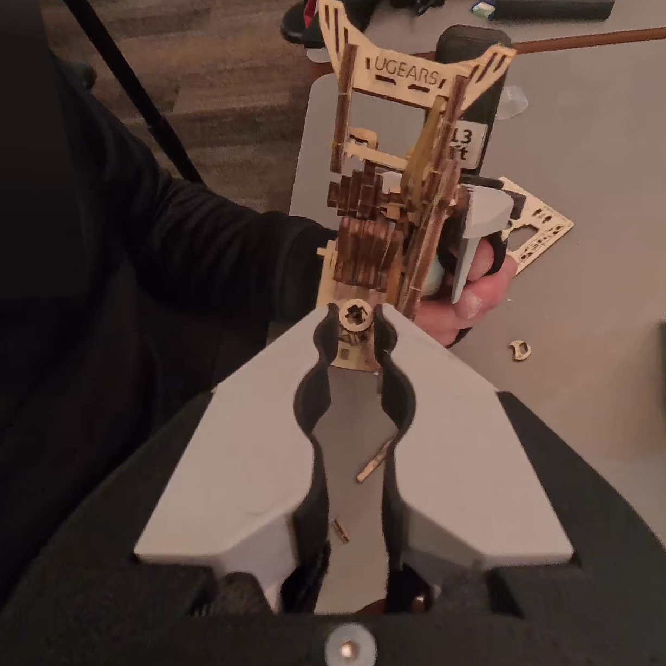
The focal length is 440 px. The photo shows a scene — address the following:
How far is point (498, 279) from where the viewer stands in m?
0.249

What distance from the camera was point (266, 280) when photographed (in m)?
0.370

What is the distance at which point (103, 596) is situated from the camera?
5.8 centimetres

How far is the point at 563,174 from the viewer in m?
0.430

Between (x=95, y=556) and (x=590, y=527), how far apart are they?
2.91 inches

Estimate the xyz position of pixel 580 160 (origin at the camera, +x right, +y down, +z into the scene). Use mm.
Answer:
(249, -172, 432)

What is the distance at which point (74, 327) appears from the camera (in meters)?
0.284

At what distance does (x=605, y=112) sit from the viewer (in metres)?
0.451

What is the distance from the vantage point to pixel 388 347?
4.66 inches

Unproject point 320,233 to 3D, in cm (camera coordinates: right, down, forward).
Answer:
(-0.9, -8.2, 36.7)

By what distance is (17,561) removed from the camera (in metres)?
0.242

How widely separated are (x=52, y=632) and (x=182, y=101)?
1973mm

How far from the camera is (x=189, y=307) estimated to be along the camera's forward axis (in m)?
0.435

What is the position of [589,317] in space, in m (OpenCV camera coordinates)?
(0.220, -0.012, 0.362)
